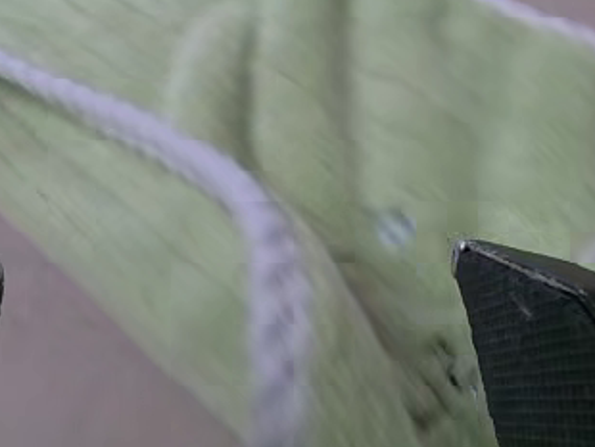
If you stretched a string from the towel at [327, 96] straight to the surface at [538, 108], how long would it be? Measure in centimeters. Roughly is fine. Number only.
5
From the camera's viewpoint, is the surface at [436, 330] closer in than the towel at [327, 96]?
Yes
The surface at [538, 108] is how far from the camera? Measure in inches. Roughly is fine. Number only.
8
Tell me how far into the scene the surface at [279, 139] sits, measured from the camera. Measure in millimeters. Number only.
204
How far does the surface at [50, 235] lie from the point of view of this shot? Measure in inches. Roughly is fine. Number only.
8
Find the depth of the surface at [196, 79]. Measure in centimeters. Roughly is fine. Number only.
22
